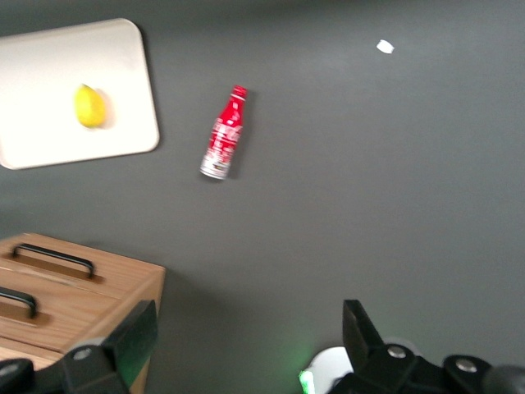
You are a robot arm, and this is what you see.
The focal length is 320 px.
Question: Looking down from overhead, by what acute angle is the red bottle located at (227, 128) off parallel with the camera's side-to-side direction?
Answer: 70 deg

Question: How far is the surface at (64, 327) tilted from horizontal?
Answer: 87 deg

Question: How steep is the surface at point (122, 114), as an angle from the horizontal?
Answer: 1 deg

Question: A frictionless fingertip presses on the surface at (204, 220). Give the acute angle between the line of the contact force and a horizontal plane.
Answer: 90 deg

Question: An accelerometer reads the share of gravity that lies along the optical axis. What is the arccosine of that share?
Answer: 10 deg

